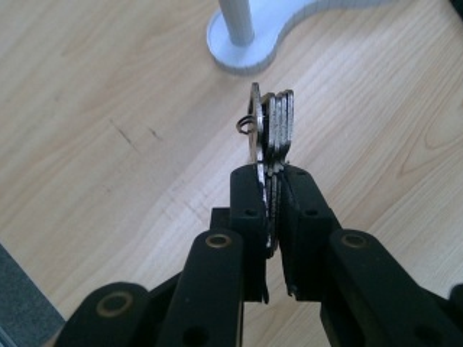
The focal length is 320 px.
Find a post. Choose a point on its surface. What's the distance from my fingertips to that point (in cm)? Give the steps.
Where the fingertips would meet: at (262, 194), depth ≈ 11.4 cm
Post: at (236, 22), depth ≈ 22.4 cm
Forward = object depth - fingertip depth = 22.4 - 11.4 = 11.0 cm
Right of the fingertips ≈ -0.9 cm
Down from the fingertips ≈ -11.6 cm
Total distance = √(forward² + right² + down²) = √(11.0² + (-0.9)² + (-11.6)²) = 16.0 cm
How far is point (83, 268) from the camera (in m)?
0.266
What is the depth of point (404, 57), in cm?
24.7
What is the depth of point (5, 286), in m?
0.956
